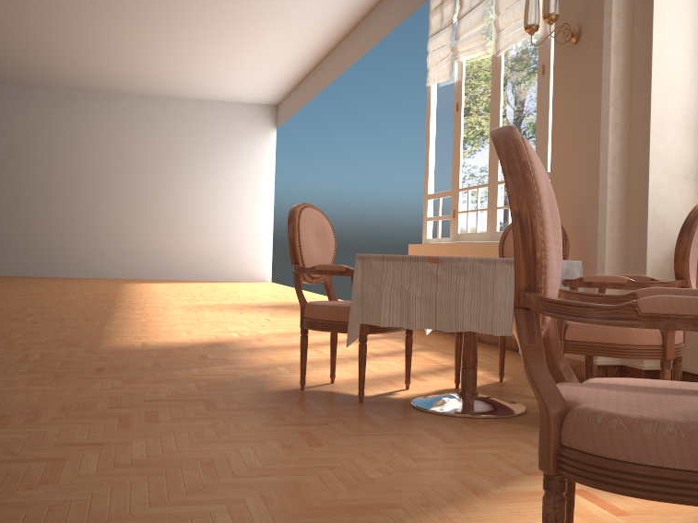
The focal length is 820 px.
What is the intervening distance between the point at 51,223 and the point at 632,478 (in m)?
17.3

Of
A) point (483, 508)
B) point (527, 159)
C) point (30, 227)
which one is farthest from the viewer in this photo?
point (30, 227)

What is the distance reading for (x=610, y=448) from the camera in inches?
51.4

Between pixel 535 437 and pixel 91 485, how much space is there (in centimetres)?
164

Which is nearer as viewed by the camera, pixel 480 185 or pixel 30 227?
pixel 480 185

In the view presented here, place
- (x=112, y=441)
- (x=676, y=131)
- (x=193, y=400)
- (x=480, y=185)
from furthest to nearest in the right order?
(x=480, y=185) → (x=676, y=131) → (x=193, y=400) → (x=112, y=441)

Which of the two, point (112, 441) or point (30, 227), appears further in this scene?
point (30, 227)

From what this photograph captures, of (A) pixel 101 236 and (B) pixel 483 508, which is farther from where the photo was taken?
(A) pixel 101 236

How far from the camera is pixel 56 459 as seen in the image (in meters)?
2.57

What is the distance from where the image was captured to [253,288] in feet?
48.9

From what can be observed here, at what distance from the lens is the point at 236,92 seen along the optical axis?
1704 centimetres

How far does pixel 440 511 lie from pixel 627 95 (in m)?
2.91

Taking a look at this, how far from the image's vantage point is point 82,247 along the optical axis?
57.0ft

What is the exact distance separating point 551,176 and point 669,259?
0.91 m

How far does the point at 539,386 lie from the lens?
1.41 m

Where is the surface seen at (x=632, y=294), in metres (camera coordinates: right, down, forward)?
(0.59, 0.07, 1.72)

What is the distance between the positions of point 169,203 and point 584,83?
563 inches

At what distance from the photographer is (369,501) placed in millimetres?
2246

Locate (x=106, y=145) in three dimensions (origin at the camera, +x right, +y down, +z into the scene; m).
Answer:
(-5.20, -2.48, 17.45)

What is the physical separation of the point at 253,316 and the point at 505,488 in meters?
6.27

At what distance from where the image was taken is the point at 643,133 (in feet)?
13.8

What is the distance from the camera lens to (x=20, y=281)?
48.7ft

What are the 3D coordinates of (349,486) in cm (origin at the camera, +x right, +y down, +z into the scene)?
(0, 65, 238)
